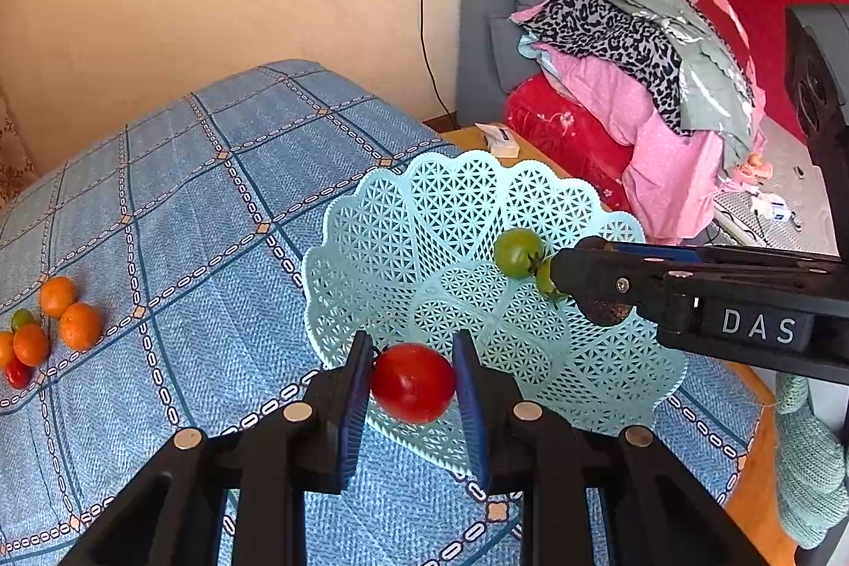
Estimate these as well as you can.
Q1. Suppose scene points in front of the lens get negative z values. Which object's z is the minimum of the two, the green fruit located at (518, 250) or the red tomato located at (414, 383)?
A1. the green fruit

Q2. Which of the green fruit located at (518, 250) or the red tomato located at (414, 383) would a ball rolled straight from the camera at constant speed hit first, if aimed at each in turn?
A2. the red tomato

Q3. Suppose the wrist-camera picture is spun 180 degrees. Of the green fruit located at (518, 250) or the red tomato located at (414, 383), which ends up closer to the image's top?
A3. the red tomato

